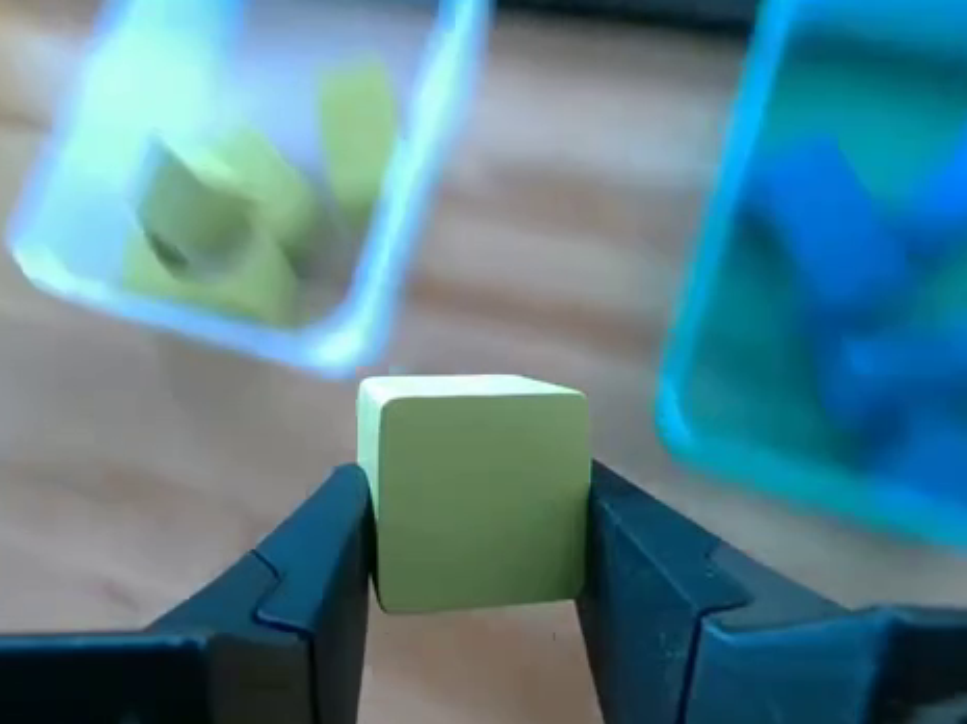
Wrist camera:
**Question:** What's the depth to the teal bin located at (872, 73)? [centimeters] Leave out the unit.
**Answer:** 26.5

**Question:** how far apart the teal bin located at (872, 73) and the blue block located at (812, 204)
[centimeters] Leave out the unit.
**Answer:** 9.0

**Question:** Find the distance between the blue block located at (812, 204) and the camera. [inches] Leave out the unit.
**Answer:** 8.8

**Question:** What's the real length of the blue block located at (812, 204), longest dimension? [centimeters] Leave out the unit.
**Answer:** 6.2

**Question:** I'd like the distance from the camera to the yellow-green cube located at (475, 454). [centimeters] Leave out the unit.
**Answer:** 9.0

